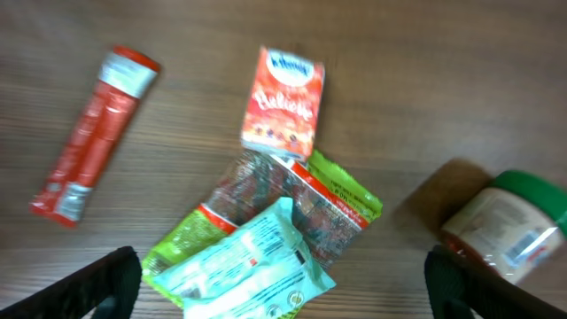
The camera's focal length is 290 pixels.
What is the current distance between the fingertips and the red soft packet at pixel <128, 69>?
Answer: 19.4 centimeters
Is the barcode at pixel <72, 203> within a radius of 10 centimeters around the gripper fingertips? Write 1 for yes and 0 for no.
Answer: 0
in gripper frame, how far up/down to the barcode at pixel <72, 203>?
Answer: 6.0 centimeters down
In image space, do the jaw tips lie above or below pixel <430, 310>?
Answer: above
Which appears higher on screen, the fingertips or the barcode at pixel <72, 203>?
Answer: the barcode at pixel <72, 203>
